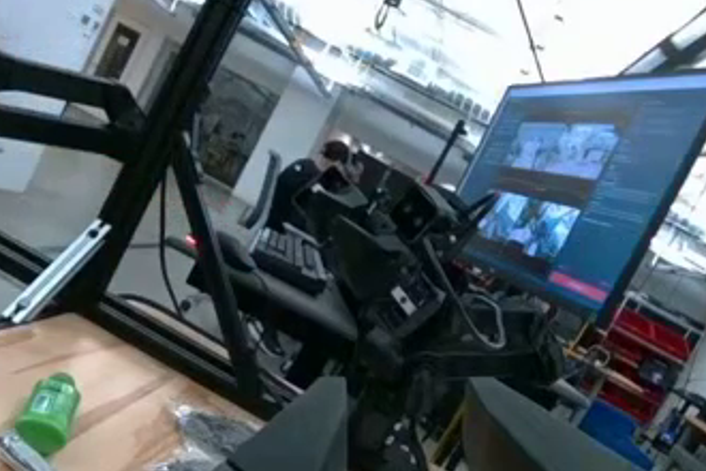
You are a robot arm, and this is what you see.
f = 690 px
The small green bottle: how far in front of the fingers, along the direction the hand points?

12.7 inches.

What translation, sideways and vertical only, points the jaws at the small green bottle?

Left: 8.6 inches / down: 8.1 inches.

